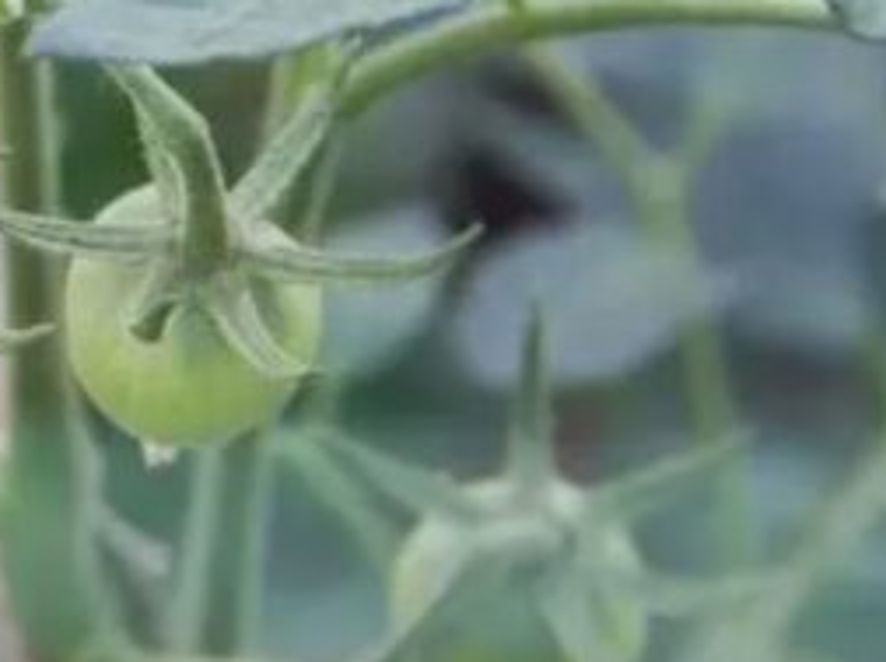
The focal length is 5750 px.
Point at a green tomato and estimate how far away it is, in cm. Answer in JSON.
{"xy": [180, 359], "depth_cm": 48.9}
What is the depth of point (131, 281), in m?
0.492
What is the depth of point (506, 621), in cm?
58.5
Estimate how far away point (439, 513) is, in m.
0.575
